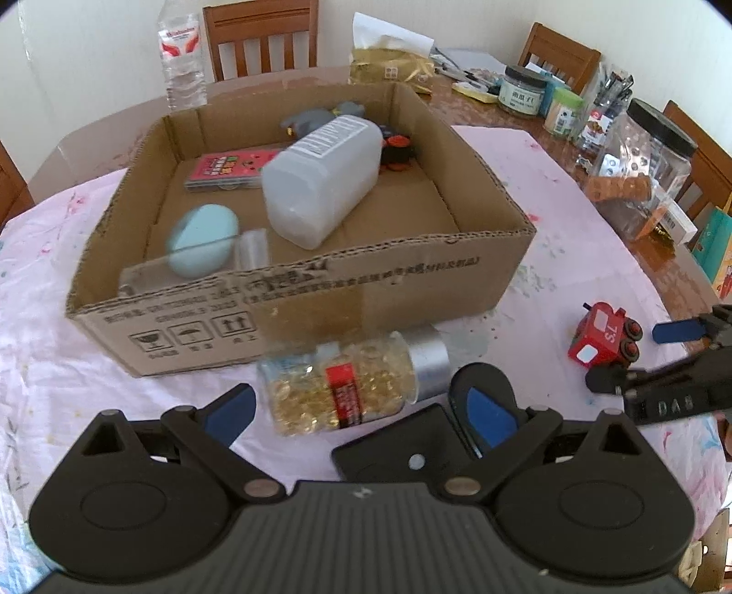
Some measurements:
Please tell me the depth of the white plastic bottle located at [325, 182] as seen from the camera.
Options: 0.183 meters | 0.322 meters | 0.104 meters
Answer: 0.183 meters
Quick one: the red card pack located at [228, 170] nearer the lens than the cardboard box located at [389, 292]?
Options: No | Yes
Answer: No
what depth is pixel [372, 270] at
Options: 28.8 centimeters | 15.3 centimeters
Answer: 15.3 centimeters
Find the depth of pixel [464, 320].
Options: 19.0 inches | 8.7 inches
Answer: 8.7 inches
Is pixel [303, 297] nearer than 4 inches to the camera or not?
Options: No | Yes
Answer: No
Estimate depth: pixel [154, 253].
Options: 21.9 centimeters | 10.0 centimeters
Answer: 21.9 centimeters
